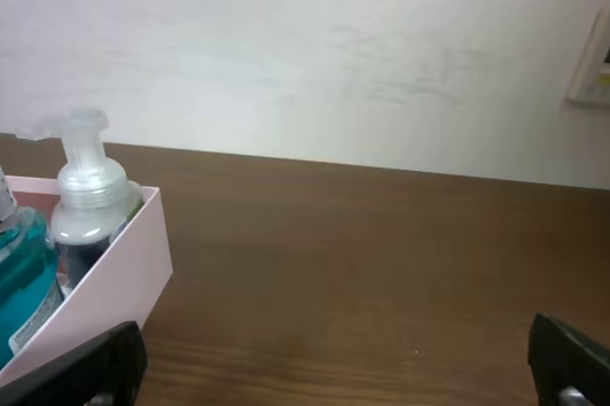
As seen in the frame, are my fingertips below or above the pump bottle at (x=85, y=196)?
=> below
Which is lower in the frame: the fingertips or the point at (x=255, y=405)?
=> the point at (x=255, y=405)
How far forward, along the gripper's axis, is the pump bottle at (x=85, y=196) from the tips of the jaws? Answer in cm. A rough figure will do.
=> approximately 15cm
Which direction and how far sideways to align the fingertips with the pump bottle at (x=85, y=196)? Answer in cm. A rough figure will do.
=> 16cm left
